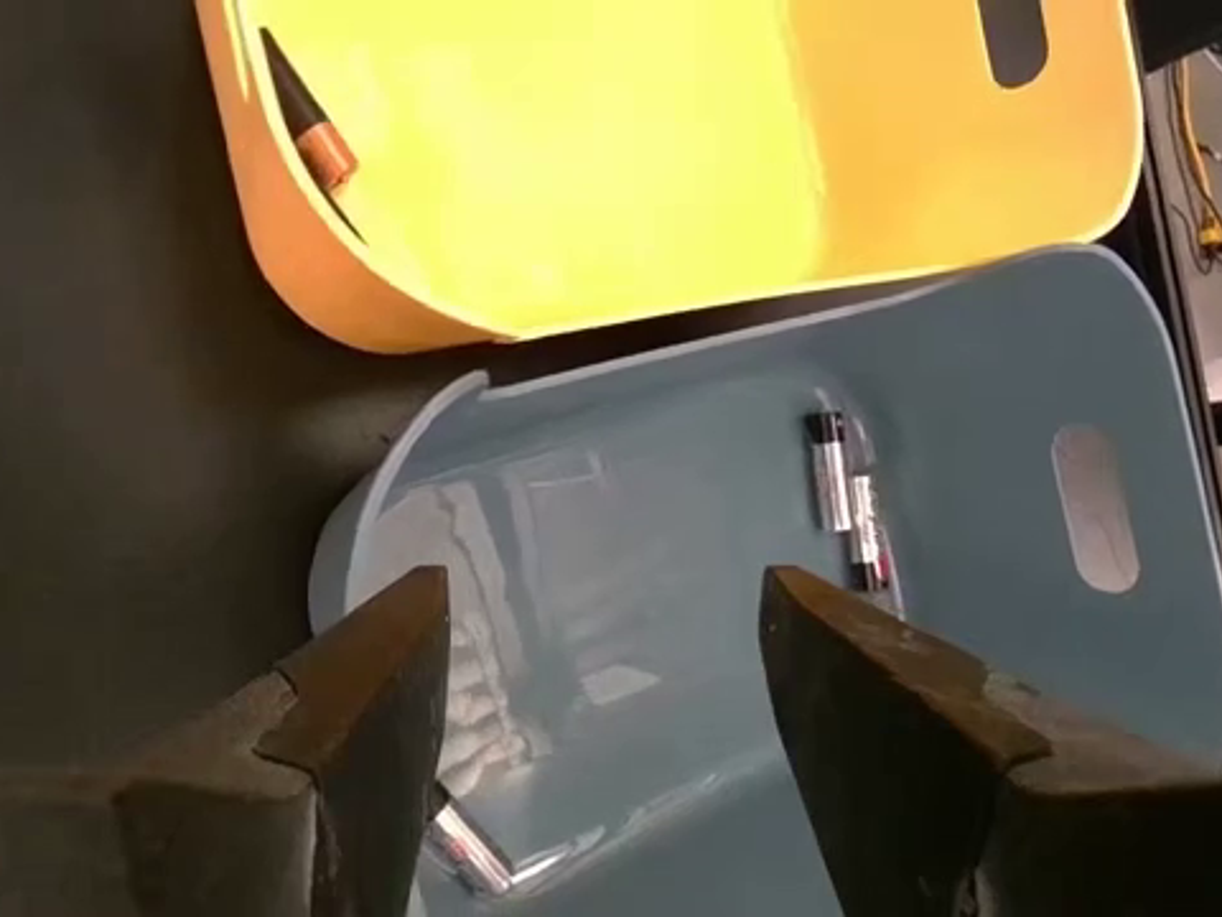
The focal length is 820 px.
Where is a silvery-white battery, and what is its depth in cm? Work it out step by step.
Location: (826, 424)
Endpoints: (824, 414), (833, 530)
Apparent span = sqrt((833 - 824)^2 + (530 - 414)^2) = 116 px
Real span ≈ 4.7 cm
Distance from the camera = focal length * real span / apparent span = 820 * 4.7 / 116 = 33.2 cm
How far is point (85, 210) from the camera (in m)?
0.224
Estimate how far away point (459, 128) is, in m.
0.270
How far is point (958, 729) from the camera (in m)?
0.064
